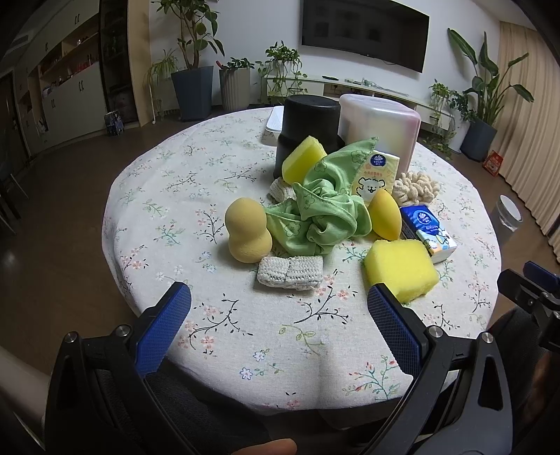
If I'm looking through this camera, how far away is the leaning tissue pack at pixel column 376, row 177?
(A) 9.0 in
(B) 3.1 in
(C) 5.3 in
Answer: A
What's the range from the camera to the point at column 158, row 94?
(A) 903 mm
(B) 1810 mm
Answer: B
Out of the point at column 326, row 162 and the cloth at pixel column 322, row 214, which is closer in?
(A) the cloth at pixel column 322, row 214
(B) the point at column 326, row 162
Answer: A
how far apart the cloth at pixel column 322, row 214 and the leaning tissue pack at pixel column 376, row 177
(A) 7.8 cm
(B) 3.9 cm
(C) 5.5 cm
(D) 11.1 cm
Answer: D
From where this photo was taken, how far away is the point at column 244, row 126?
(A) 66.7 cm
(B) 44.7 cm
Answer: B
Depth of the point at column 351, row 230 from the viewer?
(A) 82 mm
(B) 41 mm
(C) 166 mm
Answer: C
